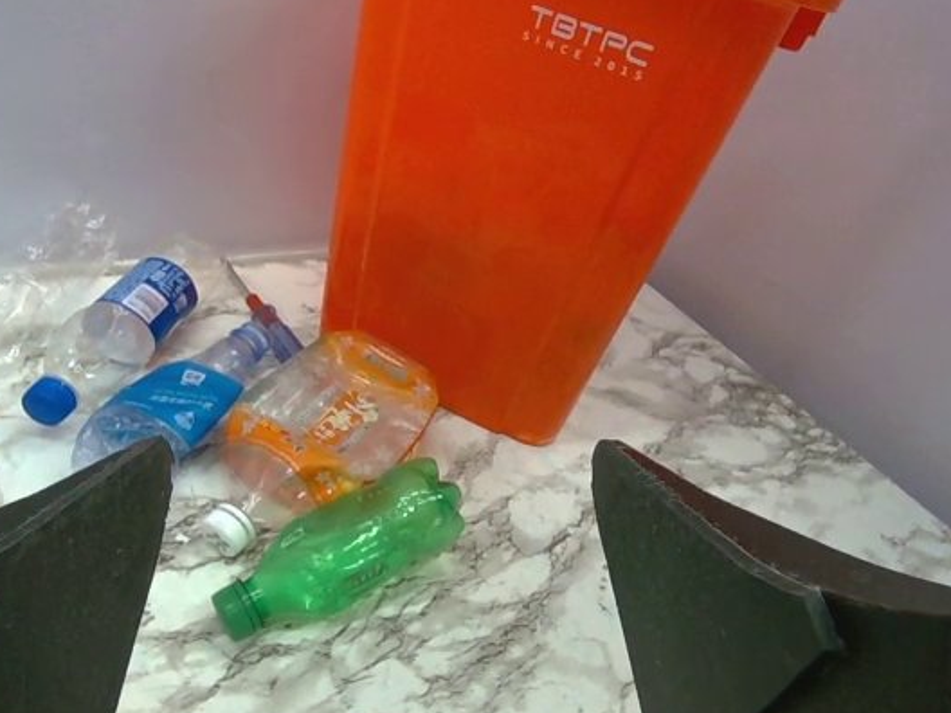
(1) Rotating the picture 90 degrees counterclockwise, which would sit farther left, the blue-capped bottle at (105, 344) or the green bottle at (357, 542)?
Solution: the blue-capped bottle
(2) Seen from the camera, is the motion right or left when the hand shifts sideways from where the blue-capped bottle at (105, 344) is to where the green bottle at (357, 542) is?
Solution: right
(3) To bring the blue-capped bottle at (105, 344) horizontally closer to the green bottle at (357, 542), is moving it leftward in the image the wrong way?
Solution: yes
